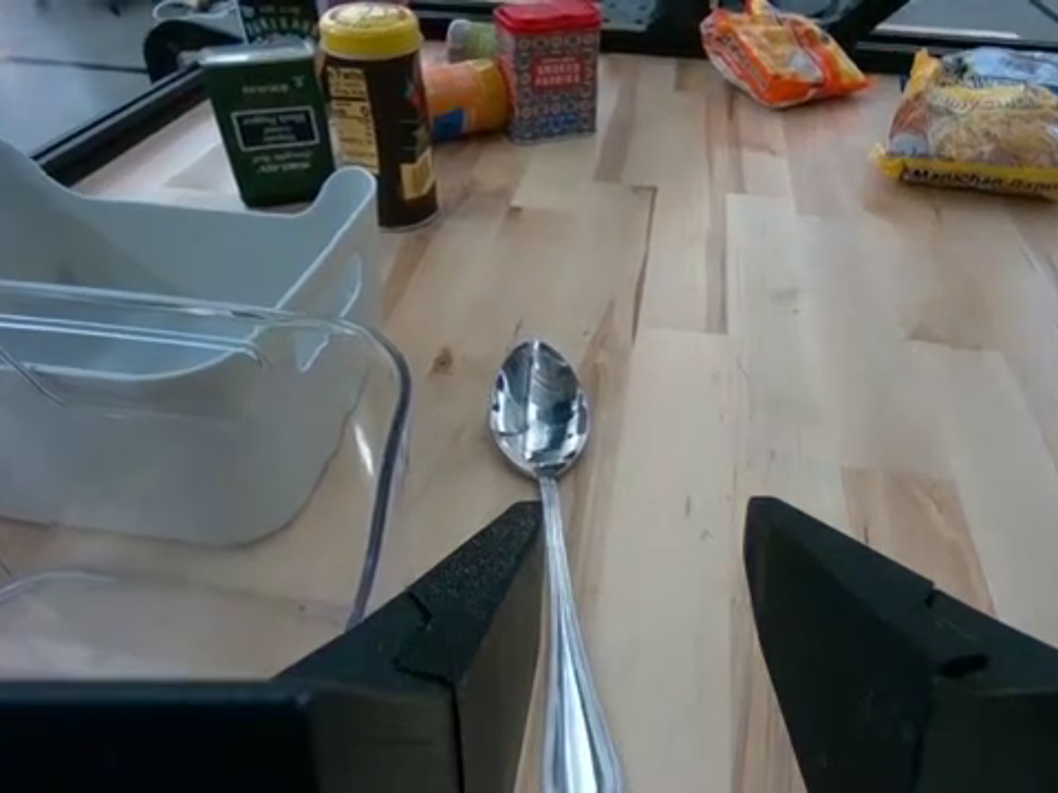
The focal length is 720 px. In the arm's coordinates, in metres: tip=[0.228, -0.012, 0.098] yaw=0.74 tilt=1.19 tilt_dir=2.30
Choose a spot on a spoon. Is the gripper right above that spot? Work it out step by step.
Spoon: at (538, 419)
Where the gripper would land: below the picture
Gap right in the picture ≈ -0.023 m
Gap up in the picture ≈ 0.131 m
Picture right, in the arm's axes = (cos(yaw), sin(yaw)) = (cos(0.74), sin(0.74)) = (0.738, 0.674)
Picture up, in the arm's axes = (-sin(yaw), cos(yaw)) = (-0.674, 0.738)
Move = gap right × picture right + gap up × picture up = -0.023 × (0.738, 0.674) + 0.131 × (-0.674, 0.738) = (-0.105, 0.081) m
New position = tip + move = (0.228, -0.012) + (-0.105, 0.081) = (0.123, 0.069) m
Distance to move = √((-0.105)² + 0.081²) = 0.133 m
Lined up (within 0.02 m)? 0.133 ≥ 0.02, so no
